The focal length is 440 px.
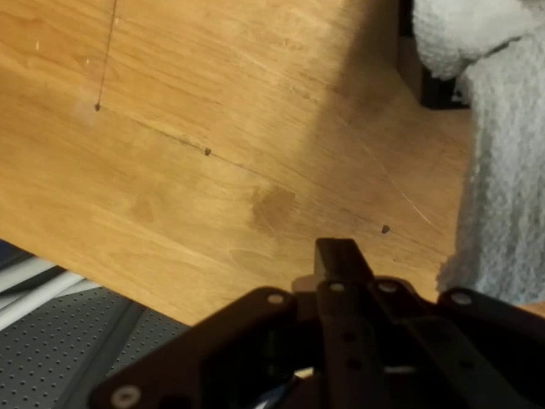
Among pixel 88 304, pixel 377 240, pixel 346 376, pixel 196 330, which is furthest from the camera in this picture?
pixel 88 304

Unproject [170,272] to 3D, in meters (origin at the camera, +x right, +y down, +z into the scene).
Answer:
(-0.083, 0.055, 0.355)

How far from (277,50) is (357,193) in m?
0.11

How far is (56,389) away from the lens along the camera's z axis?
0.78m

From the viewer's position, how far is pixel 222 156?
1.019 ft

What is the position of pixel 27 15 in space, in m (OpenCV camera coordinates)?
(-0.169, -0.130, 0.301)

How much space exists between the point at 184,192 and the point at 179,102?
0.07m

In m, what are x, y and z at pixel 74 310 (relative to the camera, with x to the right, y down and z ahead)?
(-0.409, 0.218, 0.902)

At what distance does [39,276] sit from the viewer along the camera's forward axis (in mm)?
851

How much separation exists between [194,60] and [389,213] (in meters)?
0.17

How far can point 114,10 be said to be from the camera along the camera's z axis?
11.35 inches

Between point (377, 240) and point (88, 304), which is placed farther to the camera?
point (88, 304)

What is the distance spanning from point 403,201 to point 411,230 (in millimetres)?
21

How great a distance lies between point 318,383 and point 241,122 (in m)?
0.23

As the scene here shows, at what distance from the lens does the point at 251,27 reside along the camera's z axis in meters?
0.28

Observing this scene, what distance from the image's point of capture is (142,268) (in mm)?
359

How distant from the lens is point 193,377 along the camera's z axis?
0.296 ft

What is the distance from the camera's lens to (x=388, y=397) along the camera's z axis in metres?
0.08

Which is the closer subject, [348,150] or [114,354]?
[348,150]

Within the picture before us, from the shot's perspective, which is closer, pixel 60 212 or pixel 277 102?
pixel 277 102

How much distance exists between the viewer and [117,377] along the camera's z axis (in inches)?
3.54

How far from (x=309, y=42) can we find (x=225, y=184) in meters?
0.11

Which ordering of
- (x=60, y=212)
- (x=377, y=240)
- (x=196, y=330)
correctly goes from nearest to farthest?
1. (x=196, y=330)
2. (x=377, y=240)
3. (x=60, y=212)
